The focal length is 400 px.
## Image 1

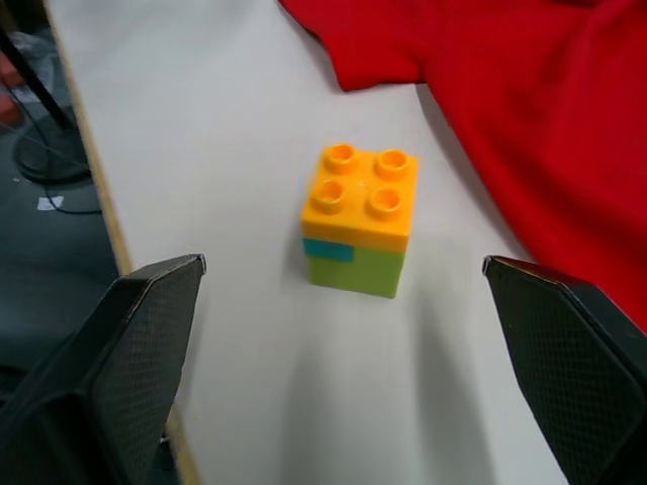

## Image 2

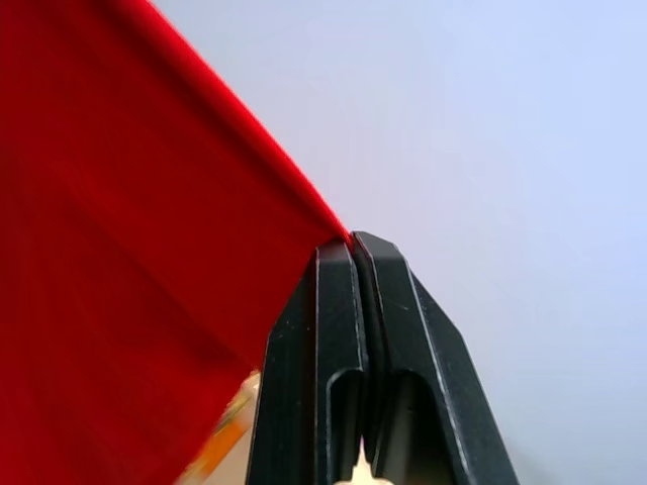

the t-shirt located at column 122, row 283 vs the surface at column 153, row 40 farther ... t-shirt located at column 122, row 283
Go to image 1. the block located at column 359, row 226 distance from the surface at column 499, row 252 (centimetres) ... 5.7
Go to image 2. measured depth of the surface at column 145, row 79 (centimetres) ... 8.7
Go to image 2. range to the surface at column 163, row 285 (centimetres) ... 11.6
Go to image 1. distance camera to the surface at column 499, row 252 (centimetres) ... 13.5
